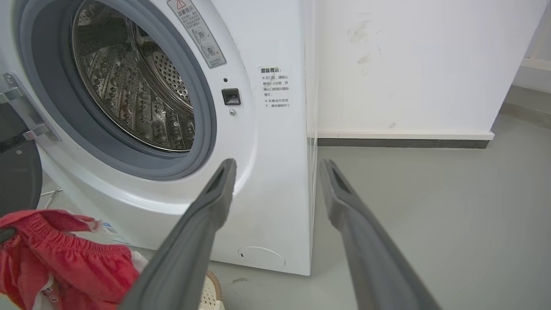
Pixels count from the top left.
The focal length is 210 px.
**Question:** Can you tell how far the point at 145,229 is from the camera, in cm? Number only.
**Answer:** 54.4

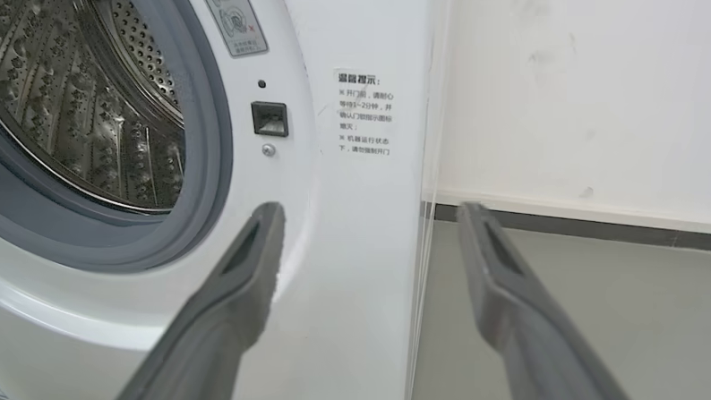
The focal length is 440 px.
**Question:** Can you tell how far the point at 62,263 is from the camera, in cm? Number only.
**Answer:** 42.8

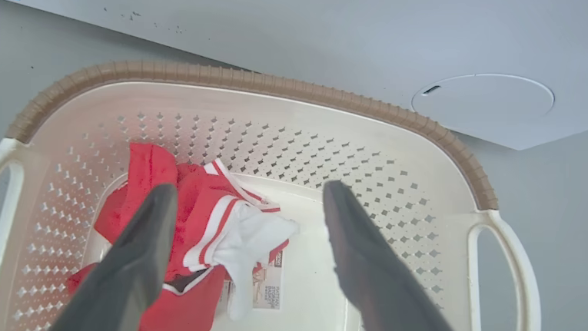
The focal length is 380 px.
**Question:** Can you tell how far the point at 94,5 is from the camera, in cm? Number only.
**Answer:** 31.8

